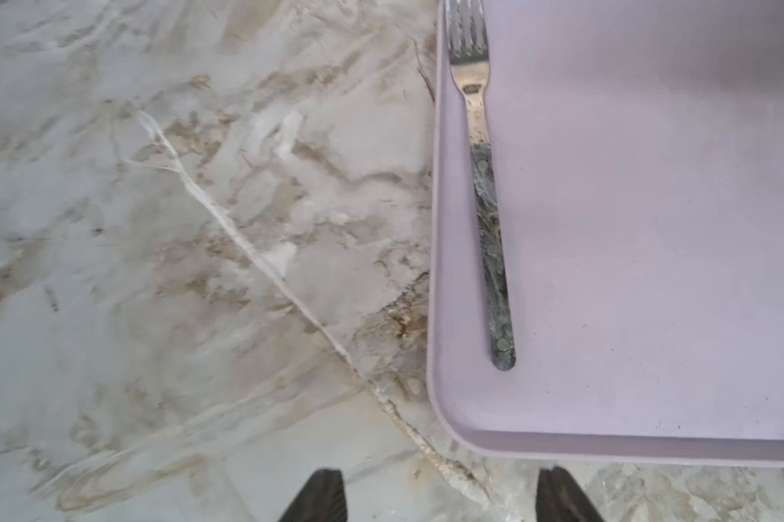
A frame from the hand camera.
How far is it, along the gripper's heading, from the fingertips to the lilac plastic tray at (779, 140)?
A. 56 centimeters
B. 18 centimeters
C. 32 centimeters
D. 10 centimeters
-> B.
For alignment with the lilac plastic tray, would you move the gripper left or right?
A. right
B. left
-> A.
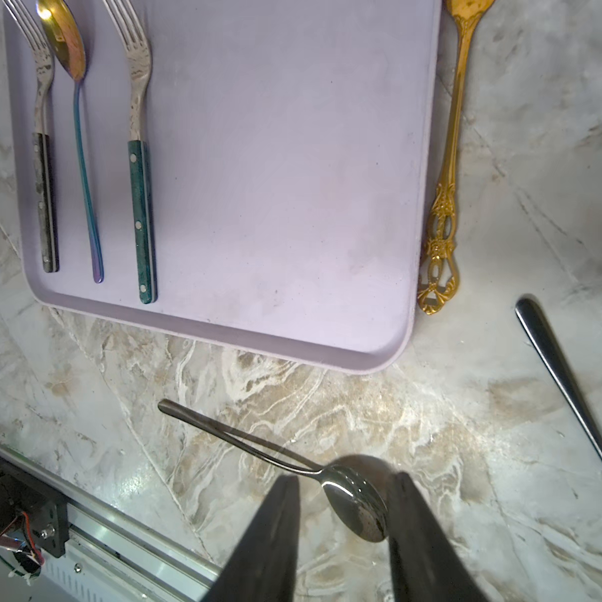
How far is it, along the gripper's heading, from the fingertips to the gold fork at (430, 299)?
A. 17 centimeters
B. 27 centimeters
C. 11 centimeters
-> C.
For alignment with the teal handle at (136, 147), would you move the gripper left or right?
A. right
B. left
-> B.
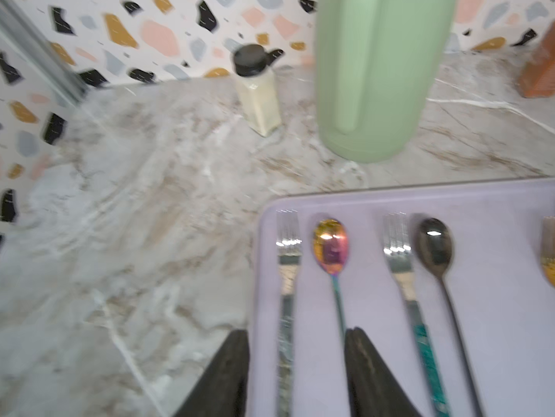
How far is it, along the gripper's heading, from the fingertips to the lilac tray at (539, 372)?
A. 7 centimeters
B. 5 centimeters
-> A.
For alignment with the lilac tray, would you move the gripper left or right?
A. right
B. left
-> A.
